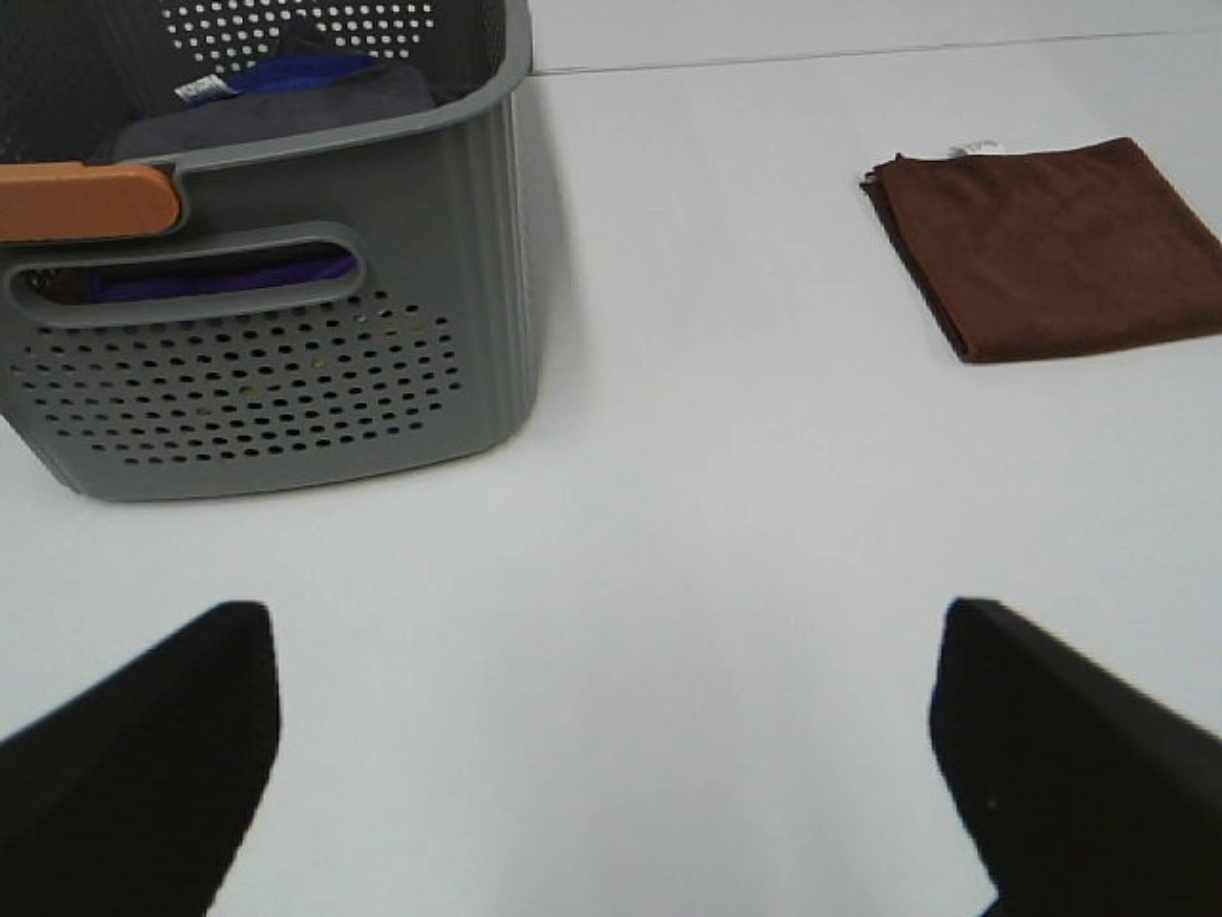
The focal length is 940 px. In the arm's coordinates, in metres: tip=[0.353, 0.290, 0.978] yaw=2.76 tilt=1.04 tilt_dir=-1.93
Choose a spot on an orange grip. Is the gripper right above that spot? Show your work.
Orange grip: pixel (86, 201)
Going straight down, the gripper lands: below the image
Error right in the image ≈ -0.158 m
Error up in the image ≈ 0.178 m
Image right, in the arm's axes = (cos(yaw), sin(yaw)) = (cos(2.76), sin(2.76)) = (-0.928, 0.372)
Image up, in the arm's axes = (-sin(yaw), cos(yaw)) = (-0.372, -0.928)
Move = error right · image right + error up · image up = -0.158 · (-0.928, 0.372) + 0.178 · (-0.372, -0.928) = (0.080, -0.224) m
New position = tip + move = (0.353, 0.290) + (0.080, -0.224) = (0.433, 0.066) m
Distance to move = √(0.080² + (-0.224)²) = 0.238 m
Lined up (within 0.02 m)? 0.238 ≥ 0.02, so no
